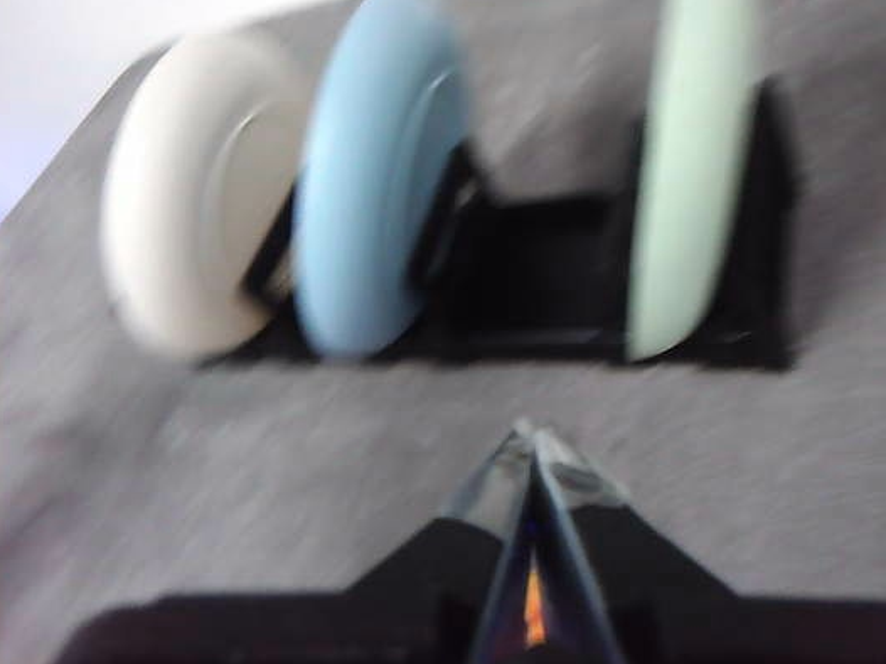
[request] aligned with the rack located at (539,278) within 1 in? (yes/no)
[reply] No
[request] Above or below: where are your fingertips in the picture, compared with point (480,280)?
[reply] Below
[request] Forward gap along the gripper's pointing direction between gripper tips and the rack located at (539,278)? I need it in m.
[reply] 0.306
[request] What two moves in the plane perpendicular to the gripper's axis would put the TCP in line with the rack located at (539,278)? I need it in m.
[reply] 0.003 right / 0.077 down
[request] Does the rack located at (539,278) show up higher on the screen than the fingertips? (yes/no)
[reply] Yes
